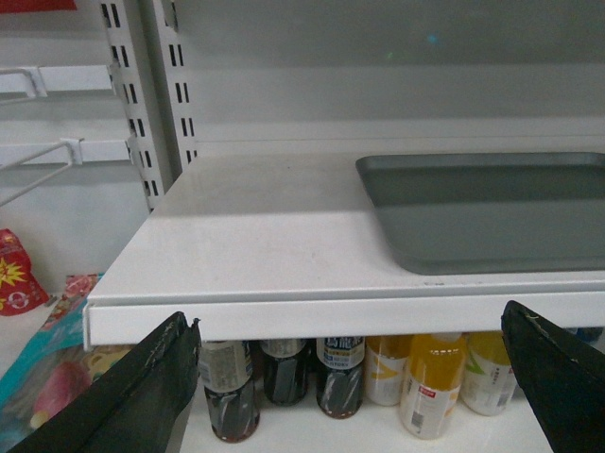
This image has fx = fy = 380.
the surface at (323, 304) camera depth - 288 millimetres.
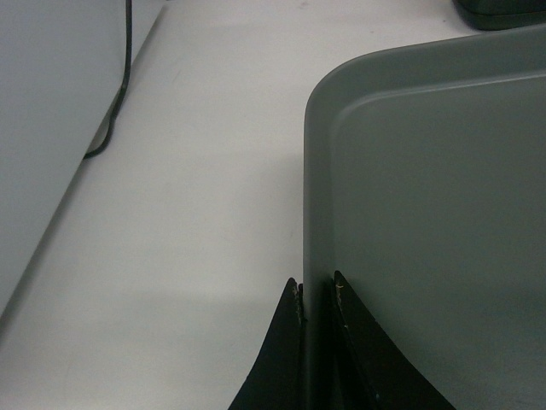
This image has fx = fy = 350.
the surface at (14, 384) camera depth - 166 millimetres.
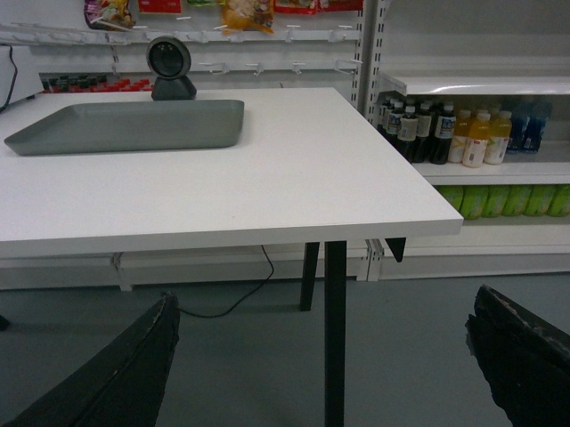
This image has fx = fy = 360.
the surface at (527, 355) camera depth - 78 millimetres.
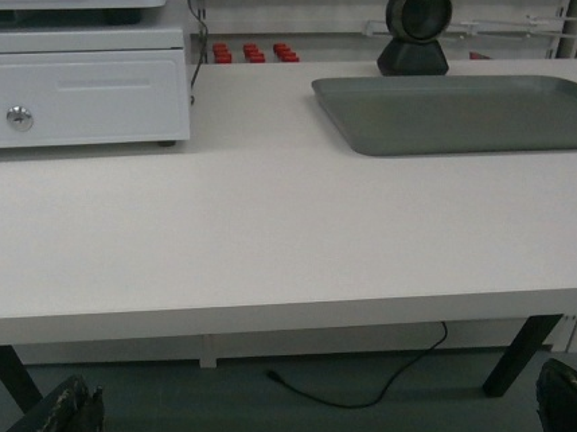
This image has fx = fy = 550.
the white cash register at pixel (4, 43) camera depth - 451 millimetres.
